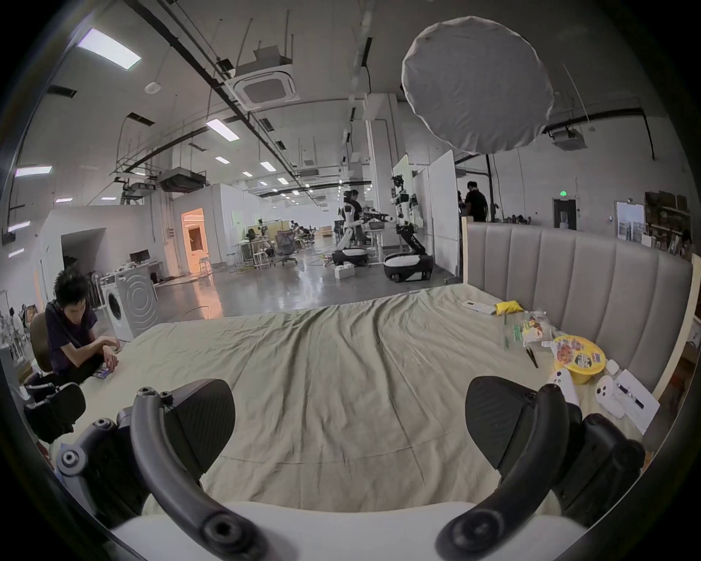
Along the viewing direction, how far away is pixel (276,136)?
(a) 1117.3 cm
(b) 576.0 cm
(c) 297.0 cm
(b) 576.0 cm
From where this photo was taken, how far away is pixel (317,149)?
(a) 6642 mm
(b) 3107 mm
(a) 6642 mm
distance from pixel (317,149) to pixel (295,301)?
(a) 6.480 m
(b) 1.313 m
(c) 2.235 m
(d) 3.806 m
(a) 6.480 m
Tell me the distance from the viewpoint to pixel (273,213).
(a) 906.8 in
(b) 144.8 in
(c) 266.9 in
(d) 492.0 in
(c) 266.9 in
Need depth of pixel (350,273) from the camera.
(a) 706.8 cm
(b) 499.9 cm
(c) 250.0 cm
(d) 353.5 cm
(d) 353.5 cm
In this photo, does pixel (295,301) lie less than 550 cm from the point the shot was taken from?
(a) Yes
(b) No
(a) Yes
